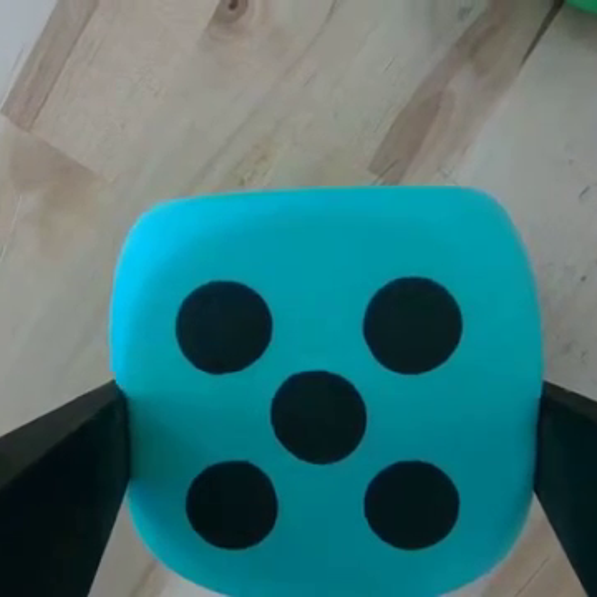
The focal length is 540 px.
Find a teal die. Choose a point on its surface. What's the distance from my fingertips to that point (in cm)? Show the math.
Where the fingertips would meet: pixel (329, 397), depth ≈ 11.0 cm
Teal die: pixel (324, 430), depth ≈ 9.6 cm
Ahead = object depth - fingertip depth = 9.6 - 11.0 = -1.4 cm
Right of the fingertips ≈ -0.2 cm
Down from the fingertips ≈ 0.3 cm
Distance = sqrt(ahead^2 + right^2 + down^2) = sqrt((-1.4)^2 + (-0.2)^2 + 0.3^2) = 1.4 cm
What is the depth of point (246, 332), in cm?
9.5
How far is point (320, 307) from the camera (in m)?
0.09
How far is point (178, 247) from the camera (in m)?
0.10
